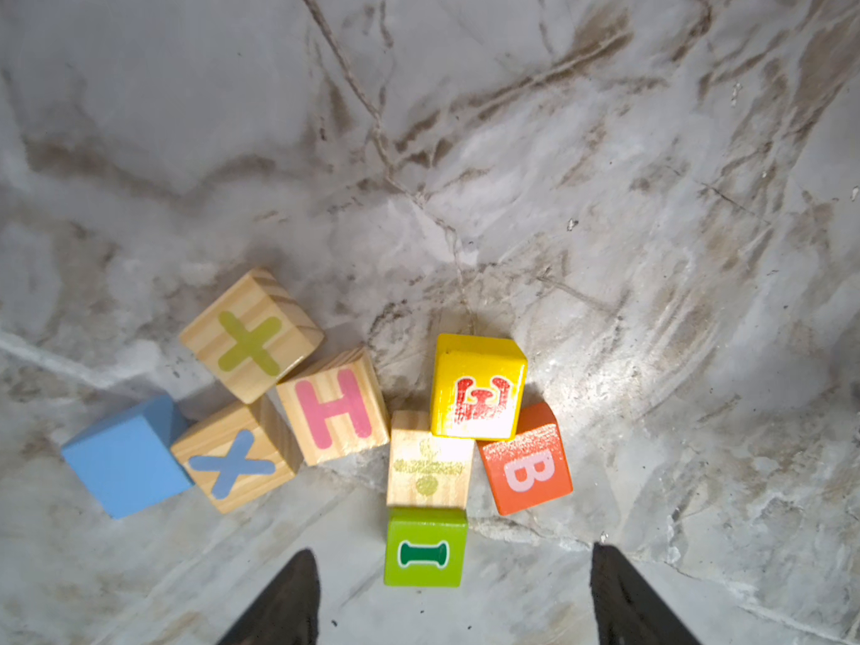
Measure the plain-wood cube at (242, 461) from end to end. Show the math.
Real size ≈ 3.1 cm
Opposite edges: (215, 414), (262, 494)
Size in the image = √((262 − 215)² + (494 − 414)²) = 93 px
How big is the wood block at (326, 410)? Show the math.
Real size ≈ 3.1 cm
Opposite edges: (290, 423), (381, 392)
Size in the image = √((381 − 290)² + (423 − 392)²) = 96 px
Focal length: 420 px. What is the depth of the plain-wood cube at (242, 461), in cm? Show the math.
Depth = focal length × real size ÷ size in the image = 420 × 3.1 ÷ 93 = 14.0 cm
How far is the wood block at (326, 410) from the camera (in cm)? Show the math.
Depth = focal length × real size ÷ size in the image = 420 × 3.1 ÷ 96 = 13.6 cm
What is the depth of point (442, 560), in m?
0.154
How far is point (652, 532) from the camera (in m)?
0.185
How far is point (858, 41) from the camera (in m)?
0.136
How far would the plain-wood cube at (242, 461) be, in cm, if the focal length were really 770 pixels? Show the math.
Depth = focal length × real size ÷ size in the image = 770 × 3.1 ÷ 93 = 25.7 cm
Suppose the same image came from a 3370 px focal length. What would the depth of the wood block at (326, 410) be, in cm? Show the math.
Depth = focal length × real size ÷ size in the image = 3370 × 3.1 ÷ 96 = 108.8 cm
